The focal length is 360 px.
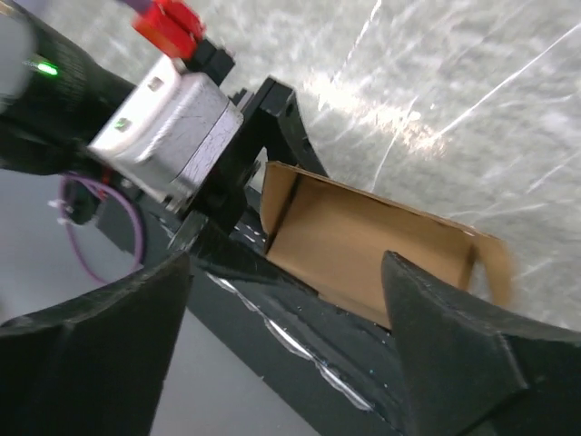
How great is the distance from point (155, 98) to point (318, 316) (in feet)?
0.83

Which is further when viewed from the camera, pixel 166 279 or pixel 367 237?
pixel 367 237

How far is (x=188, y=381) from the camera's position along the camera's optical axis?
1.264 feet

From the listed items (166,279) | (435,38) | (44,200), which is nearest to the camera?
(166,279)

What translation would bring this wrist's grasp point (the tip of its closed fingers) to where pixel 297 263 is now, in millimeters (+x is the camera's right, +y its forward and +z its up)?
(5, 52, -8)

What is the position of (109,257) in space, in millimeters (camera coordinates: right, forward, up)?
(-237, 448, -52)

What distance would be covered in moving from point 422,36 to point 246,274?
25.2 centimetres

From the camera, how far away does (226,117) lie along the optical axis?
0.443ft

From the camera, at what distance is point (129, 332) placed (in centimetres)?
9.6

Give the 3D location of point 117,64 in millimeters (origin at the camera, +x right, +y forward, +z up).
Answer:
(-238, 469, 201)

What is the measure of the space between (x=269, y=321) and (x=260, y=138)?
0.20 metres

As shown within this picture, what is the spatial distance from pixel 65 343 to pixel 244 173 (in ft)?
0.53

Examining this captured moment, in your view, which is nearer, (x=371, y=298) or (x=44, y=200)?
(x=371, y=298)

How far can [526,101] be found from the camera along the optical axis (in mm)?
269

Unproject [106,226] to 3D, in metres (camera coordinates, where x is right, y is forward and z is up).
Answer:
(-0.243, 0.452, -0.014)

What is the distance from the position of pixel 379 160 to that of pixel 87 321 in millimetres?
275

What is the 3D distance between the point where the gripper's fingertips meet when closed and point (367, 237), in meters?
0.07

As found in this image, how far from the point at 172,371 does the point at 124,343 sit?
345mm

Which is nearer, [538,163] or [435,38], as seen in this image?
[538,163]

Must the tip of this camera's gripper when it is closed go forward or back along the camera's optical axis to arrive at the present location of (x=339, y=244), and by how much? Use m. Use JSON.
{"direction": "forward", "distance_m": 0.053}

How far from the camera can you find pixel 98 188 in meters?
0.46

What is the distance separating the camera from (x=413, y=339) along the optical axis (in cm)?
10.9

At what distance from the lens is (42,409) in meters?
0.07

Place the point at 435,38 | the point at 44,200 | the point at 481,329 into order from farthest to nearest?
1. the point at 44,200
2. the point at 435,38
3. the point at 481,329

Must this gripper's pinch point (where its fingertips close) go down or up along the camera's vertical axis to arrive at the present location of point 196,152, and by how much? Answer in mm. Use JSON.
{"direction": "up", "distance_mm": 41}

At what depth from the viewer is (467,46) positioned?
0.29 meters

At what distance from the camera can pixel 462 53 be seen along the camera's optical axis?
0.953 ft
